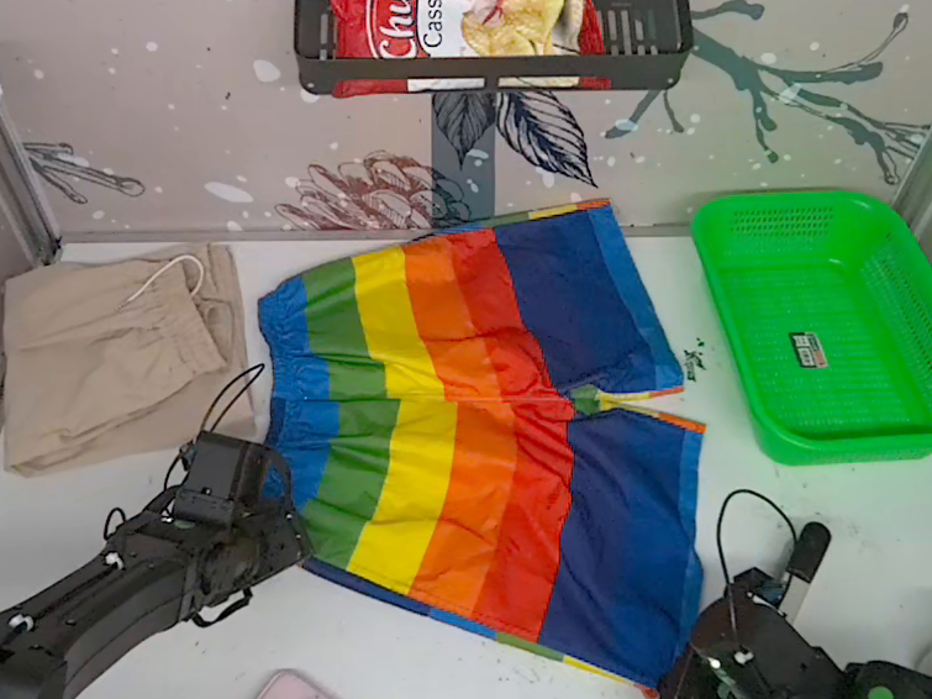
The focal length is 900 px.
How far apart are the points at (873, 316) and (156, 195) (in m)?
0.96
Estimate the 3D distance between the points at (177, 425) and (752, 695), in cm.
66.8
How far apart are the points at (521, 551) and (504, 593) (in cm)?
5.3
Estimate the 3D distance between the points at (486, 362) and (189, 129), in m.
0.49
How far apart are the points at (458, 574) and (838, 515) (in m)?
0.42
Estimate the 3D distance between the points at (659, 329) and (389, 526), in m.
0.43
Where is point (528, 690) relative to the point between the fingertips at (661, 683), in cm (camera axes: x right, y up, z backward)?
-12.3, -1.0, -0.6
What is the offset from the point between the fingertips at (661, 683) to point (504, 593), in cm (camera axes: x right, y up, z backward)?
-14.2, 6.6, -5.9
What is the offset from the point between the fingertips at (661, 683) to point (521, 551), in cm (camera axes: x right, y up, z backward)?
-12.1, 9.8, -9.5
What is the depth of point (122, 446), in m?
1.00
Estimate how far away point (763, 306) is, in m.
1.17
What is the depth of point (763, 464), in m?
1.01
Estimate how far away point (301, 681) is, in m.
0.84
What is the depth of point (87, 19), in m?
1.05
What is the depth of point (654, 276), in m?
1.21
